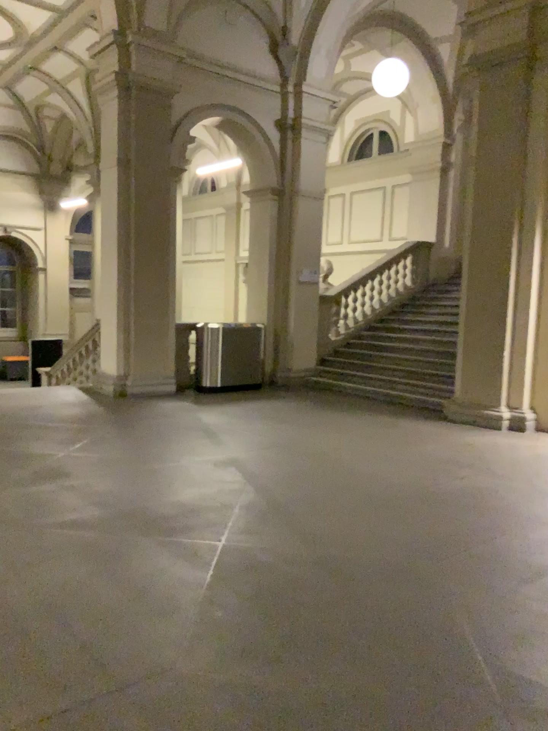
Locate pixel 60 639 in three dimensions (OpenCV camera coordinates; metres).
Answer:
(-0.84, 1.11, 2.40)

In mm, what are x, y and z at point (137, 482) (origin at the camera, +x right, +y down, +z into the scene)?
(-985, 906, 4414)

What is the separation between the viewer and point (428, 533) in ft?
12.0

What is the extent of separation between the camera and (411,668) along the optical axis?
2.29 meters

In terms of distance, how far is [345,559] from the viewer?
3.25m

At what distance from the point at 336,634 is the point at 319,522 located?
1.28 m

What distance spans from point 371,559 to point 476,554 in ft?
2.04

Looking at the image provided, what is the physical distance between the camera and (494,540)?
3.59m

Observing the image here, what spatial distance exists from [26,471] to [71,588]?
199cm

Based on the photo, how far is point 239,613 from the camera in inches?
104

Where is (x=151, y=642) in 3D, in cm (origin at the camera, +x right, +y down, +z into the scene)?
(-48, 112, 240)

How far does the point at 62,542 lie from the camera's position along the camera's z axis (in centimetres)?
331

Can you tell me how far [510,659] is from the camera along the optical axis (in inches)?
93.9

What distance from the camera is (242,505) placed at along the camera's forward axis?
4.03 m

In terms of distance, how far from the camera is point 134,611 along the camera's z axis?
2.62m
